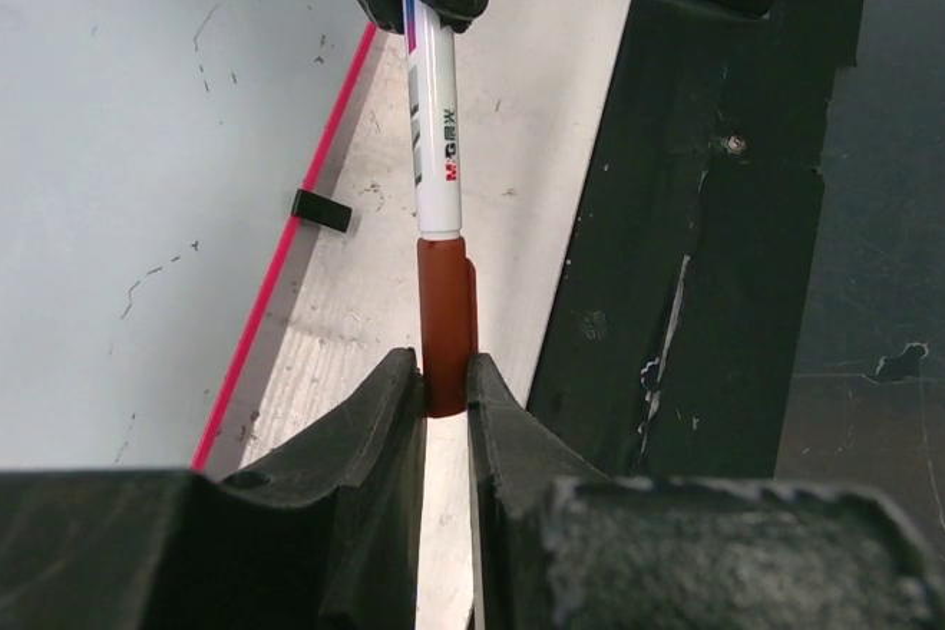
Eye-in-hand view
Left/right direction to push the red-brown marker cap at x=443, y=267 to the whiteboard at x=102, y=76: left.
toward the red-brown marker cap at x=443, y=267, the camera-relative depth direction for the whiteboard at x=102, y=76: closer
Vertical direction of the whiteboard at x=102, y=76 from the red-brown marker cap at x=443, y=267 in the frame: up
